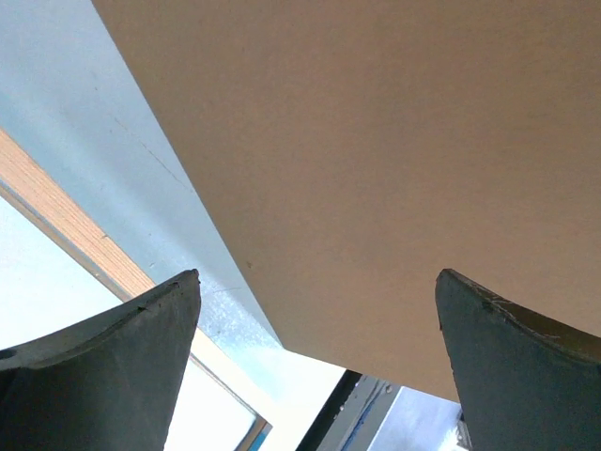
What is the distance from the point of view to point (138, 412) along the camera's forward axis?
10.0 centimetres

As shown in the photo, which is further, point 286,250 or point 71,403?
point 286,250

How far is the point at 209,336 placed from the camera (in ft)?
0.97

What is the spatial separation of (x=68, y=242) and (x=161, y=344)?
0.12m

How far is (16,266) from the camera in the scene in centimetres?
19.4

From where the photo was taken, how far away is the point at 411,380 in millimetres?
269

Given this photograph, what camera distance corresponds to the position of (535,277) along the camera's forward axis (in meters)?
0.15

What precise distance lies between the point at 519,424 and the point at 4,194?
0.693ft

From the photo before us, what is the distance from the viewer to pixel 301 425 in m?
0.41

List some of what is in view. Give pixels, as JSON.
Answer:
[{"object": "brown backing board", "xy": [436, 141]}]

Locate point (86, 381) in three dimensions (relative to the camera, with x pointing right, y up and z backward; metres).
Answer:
(-0.041, -0.030, -0.079)

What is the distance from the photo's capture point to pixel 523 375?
8.2cm

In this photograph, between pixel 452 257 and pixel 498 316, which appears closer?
pixel 498 316

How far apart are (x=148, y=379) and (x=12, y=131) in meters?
0.14

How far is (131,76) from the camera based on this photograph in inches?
8.57

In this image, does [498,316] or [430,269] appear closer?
[498,316]

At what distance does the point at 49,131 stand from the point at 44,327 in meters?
0.10

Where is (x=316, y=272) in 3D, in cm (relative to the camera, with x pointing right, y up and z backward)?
(1.0, -2.8, -24.4)
